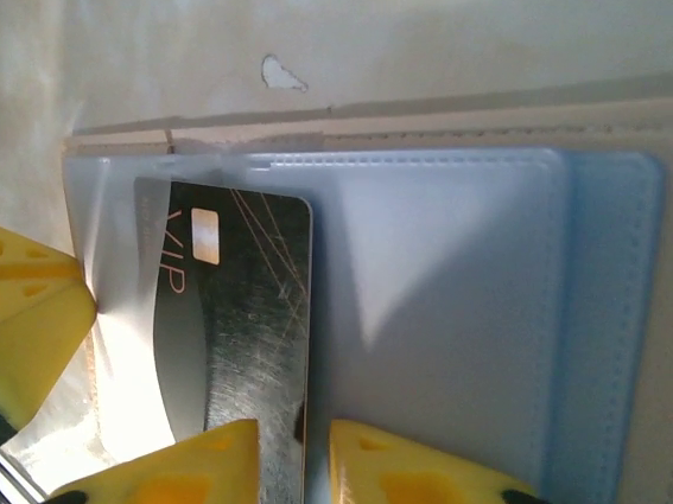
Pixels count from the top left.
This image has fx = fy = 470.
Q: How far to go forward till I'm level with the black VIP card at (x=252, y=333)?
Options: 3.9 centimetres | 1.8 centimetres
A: 1.8 centimetres
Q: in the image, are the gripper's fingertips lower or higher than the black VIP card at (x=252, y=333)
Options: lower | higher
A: lower
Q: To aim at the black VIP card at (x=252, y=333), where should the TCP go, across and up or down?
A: left: 1.0 centimetres, up: 1.4 centimetres
